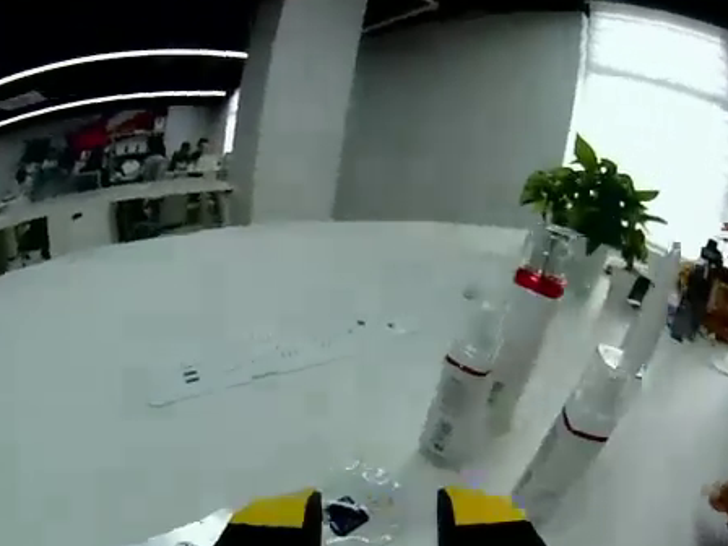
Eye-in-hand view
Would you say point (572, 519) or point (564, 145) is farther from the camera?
point (564, 145)
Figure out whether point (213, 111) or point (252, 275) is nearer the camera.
point (252, 275)
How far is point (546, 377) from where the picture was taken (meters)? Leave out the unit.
0.326
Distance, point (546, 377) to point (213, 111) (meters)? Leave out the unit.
5.110
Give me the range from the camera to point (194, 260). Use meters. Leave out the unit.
0.616
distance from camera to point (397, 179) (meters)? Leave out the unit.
3.069
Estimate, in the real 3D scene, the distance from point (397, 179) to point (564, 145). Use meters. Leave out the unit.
1.546
